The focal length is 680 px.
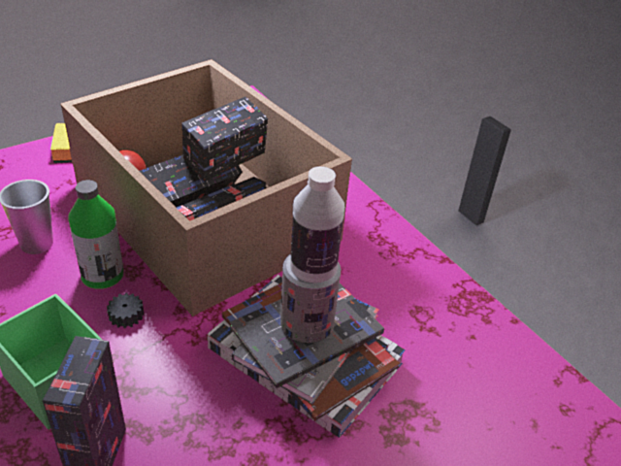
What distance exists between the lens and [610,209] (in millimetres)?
2458

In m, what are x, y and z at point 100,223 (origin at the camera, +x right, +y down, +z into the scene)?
(-0.303, -0.013, 0.982)

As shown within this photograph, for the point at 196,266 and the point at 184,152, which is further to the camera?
the point at 184,152

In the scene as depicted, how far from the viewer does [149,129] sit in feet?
4.174

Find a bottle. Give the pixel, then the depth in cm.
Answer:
(95, 238), 99.0 cm

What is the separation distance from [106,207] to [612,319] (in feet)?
5.292

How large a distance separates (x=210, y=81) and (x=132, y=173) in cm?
36.7

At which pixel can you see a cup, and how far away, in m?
[29,218], 1.048 m

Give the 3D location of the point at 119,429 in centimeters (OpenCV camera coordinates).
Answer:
(-23.6, 24.3, 84.1)

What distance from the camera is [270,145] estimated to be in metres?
1.219

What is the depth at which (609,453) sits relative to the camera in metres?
0.891

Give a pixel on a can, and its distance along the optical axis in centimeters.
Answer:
[308,306], 86.5 centimeters

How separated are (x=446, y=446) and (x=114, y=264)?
0.550 m

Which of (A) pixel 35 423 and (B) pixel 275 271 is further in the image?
(B) pixel 275 271

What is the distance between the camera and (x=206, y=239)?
0.950 meters

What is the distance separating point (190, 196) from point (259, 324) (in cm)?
33.7

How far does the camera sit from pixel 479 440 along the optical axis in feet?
2.932

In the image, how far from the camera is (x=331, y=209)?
2.574ft

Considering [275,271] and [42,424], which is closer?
[42,424]

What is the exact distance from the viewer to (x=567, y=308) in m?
2.063
